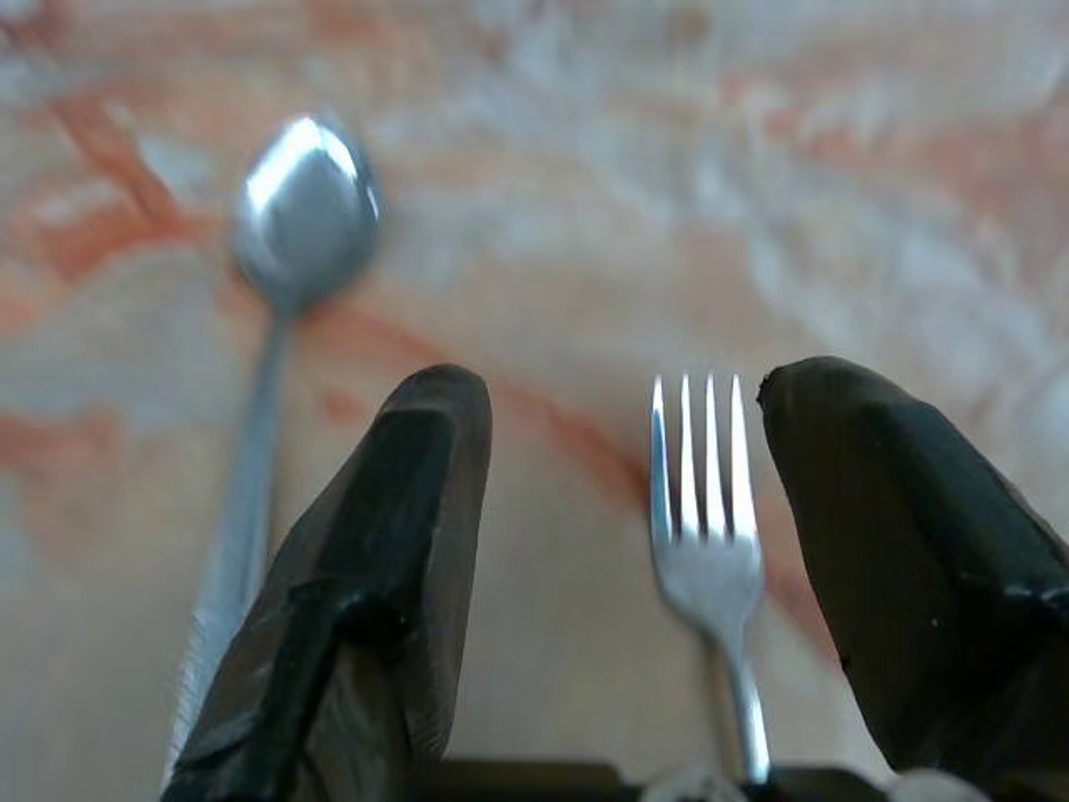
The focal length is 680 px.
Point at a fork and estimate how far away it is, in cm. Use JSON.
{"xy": [710, 575], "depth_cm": 13.0}
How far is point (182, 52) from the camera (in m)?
0.240
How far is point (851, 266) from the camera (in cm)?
19.2
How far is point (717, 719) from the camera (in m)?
0.115
